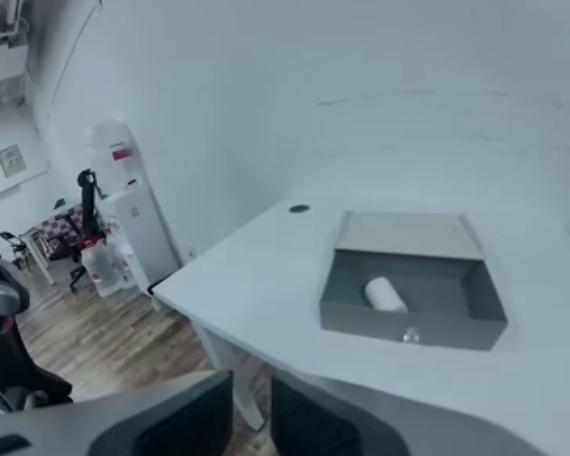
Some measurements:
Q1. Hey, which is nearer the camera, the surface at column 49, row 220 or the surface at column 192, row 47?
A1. The surface at column 192, row 47

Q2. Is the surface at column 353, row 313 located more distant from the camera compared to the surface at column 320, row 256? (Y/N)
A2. N

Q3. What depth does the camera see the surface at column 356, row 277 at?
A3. Around 0.391 m

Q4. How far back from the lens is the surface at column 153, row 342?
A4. Around 1.183 m

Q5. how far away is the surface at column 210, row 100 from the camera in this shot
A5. Around 0.879 m

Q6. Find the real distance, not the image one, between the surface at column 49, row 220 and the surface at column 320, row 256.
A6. Around 3.087 m

